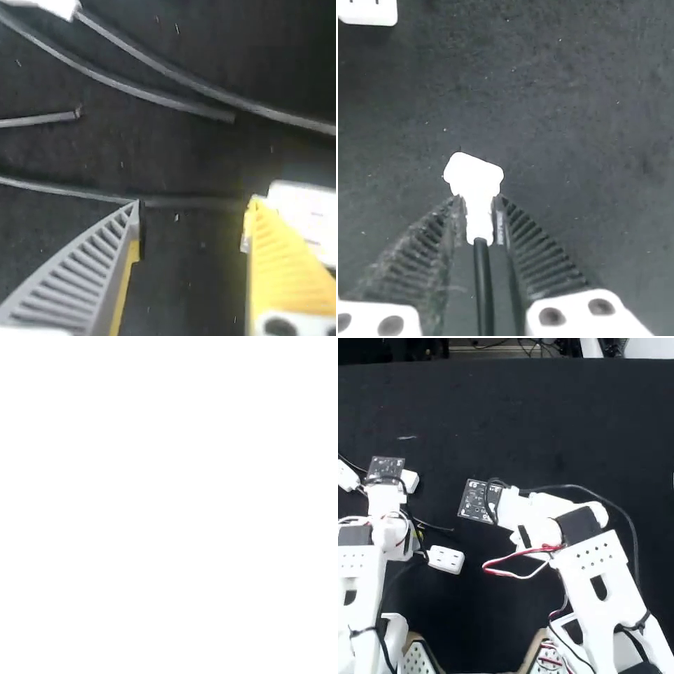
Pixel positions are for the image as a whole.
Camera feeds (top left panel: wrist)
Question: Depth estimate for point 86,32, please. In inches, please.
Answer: It's about 6 in away.

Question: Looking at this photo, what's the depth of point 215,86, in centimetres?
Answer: It's roughly 16 cm from the lens.

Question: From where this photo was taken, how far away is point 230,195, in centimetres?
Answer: I'd say 17 cm.

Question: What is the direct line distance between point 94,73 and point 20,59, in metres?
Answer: I'd say 0.03 m.

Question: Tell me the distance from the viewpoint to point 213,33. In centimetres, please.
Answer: Point 213,33 sits about 16 cm away.

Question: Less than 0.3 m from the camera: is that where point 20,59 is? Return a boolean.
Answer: True

